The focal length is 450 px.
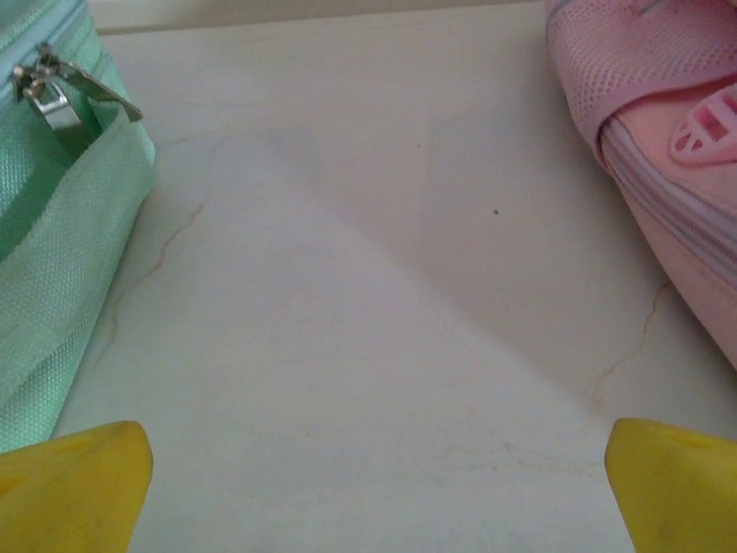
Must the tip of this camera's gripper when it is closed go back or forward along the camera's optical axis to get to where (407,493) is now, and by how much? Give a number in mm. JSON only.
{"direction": "forward", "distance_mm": 42}

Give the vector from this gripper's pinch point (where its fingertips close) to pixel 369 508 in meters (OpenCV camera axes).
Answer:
(-0.002, 0.034, 0.040)

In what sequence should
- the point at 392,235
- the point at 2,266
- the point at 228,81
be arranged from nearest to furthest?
the point at 2,266
the point at 392,235
the point at 228,81

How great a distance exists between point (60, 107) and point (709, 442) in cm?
20.0

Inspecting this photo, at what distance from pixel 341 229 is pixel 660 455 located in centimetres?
15.4

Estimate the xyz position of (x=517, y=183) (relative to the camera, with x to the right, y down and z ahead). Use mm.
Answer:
(73, -45, 222)

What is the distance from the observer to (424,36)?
339 mm

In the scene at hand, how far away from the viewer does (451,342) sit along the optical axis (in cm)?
16.7

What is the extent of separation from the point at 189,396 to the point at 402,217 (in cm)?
11.7

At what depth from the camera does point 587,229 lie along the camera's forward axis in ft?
0.654

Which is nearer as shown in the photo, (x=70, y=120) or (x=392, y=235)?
(x=70, y=120)

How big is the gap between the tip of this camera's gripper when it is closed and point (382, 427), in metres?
0.057

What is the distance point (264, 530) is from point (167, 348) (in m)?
0.078

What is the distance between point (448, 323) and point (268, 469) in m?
0.081

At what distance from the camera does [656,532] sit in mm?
79

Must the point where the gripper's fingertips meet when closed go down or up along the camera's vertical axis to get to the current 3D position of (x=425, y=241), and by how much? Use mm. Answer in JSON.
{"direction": "up", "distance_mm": 50}

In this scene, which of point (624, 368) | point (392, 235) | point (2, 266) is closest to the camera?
point (2, 266)

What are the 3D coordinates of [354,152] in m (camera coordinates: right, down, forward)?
(-0.008, -0.067, 0.246)

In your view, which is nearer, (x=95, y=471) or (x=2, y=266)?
(x=95, y=471)

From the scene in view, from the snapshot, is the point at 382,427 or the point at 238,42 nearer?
the point at 382,427

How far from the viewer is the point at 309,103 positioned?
0.927 feet

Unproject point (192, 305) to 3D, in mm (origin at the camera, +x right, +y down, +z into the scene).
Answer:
(-72, 12, 185)

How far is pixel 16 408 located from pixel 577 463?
0.558ft

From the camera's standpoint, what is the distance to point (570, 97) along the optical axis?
212 mm

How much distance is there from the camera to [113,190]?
17.3 cm

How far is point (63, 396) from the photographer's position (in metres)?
0.156

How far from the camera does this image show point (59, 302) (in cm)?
14.4
